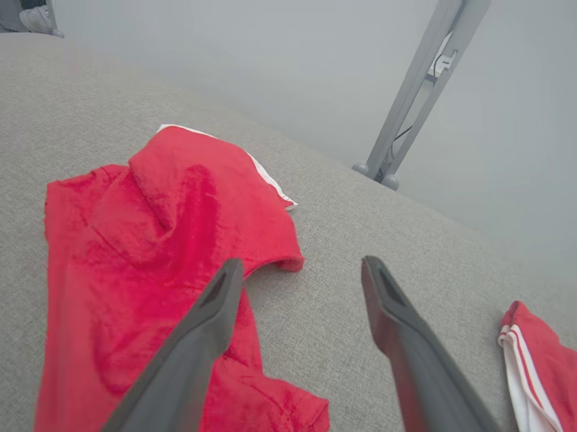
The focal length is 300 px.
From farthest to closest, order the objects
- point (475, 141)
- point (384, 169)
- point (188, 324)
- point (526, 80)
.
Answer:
point (384, 169)
point (475, 141)
point (526, 80)
point (188, 324)

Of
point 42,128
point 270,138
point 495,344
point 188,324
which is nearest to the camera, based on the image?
point 188,324

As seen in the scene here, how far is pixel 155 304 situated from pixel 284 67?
0.605 meters

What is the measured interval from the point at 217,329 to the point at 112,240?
13.3 centimetres

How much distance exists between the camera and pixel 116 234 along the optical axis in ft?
0.591

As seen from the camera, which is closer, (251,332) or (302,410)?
(302,410)

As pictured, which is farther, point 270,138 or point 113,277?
point 270,138

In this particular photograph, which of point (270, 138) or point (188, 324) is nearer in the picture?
point (188, 324)

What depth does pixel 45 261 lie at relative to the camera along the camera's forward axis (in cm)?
20.4

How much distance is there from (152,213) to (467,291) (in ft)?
0.930

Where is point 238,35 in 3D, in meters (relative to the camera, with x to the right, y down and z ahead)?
(-0.105, -0.379, 0.656)

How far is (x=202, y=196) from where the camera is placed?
0.636 feet

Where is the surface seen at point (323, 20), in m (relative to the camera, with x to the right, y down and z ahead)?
(0.065, -0.361, 0.570)

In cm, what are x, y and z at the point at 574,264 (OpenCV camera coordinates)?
(59.4, 9.9, 57.4)

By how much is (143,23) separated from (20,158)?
2.066 feet

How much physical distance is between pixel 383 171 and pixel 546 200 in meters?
0.318

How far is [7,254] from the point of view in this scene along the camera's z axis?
0.665ft

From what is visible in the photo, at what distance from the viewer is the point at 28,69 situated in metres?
0.396

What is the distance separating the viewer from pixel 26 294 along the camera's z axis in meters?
0.187

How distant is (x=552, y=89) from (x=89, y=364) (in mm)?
679

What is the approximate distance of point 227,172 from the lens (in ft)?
0.729

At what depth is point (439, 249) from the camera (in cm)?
31.8

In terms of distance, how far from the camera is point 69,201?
20.6cm
